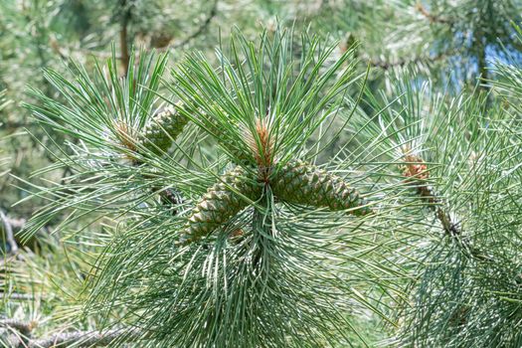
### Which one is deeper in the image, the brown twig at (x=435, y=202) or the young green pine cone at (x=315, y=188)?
The brown twig

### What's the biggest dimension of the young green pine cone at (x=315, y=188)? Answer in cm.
~9.1 cm

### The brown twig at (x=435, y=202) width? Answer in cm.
~1.5 cm

